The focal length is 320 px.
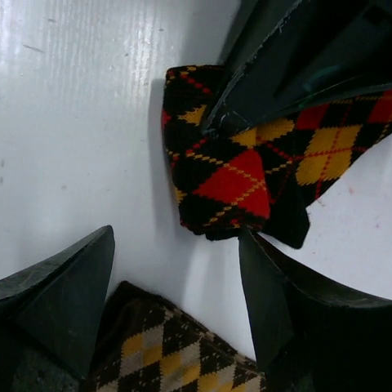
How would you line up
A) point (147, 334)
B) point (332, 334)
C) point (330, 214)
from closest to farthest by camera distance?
point (332, 334) < point (147, 334) < point (330, 214)

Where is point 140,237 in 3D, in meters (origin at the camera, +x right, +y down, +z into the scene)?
(-0.030, 0.022, 0.174)

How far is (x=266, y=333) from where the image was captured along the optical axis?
9.7 cm

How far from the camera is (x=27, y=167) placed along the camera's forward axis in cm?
14.7

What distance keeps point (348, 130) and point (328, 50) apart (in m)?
0.086

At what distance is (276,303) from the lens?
8.5cm

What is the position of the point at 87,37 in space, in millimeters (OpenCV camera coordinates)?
(-51, -74, 147)

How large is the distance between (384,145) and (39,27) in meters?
0.226

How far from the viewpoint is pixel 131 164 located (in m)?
0.165

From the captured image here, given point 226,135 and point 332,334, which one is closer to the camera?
point 332,334

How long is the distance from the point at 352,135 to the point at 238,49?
0.345ft

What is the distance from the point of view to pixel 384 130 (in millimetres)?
211

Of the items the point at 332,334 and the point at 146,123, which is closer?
the point at 332,334

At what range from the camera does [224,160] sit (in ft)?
0.506

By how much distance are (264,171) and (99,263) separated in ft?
0.322

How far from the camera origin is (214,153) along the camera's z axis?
6.09 inches

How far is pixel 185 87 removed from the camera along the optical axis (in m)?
0.154
